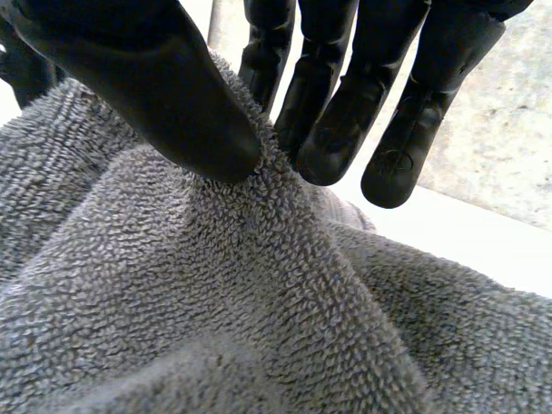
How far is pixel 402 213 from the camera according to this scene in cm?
45.9

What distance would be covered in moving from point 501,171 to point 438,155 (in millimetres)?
100

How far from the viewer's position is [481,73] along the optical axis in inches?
22.04

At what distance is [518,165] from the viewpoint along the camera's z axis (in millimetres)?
549

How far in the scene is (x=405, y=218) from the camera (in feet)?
1.461

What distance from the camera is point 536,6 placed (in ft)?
1.665

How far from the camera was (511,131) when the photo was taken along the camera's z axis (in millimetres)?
548

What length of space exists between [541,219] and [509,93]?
200 mm

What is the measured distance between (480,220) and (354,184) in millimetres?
188

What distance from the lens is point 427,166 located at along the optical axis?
632 mm

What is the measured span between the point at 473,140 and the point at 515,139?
58 mm

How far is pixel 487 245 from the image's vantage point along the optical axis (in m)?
0.423

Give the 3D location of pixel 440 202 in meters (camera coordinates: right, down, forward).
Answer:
(0.258, -0.006, 0.559)

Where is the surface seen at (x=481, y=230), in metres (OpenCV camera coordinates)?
(0.275, 0.031, 0.475)

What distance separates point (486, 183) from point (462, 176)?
0.123 feet

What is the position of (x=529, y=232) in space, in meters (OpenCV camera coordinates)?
(0.367, 0.038, 0.512)

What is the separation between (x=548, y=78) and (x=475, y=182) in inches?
7.01

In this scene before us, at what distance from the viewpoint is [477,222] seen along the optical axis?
1.632 feet
